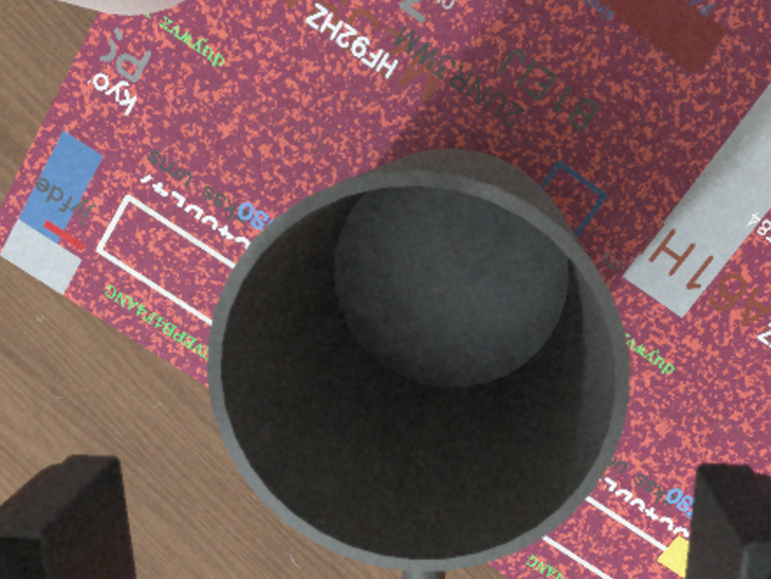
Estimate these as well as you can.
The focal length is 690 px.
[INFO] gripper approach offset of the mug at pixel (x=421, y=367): 6 in.
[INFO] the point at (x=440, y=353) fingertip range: 6 in.
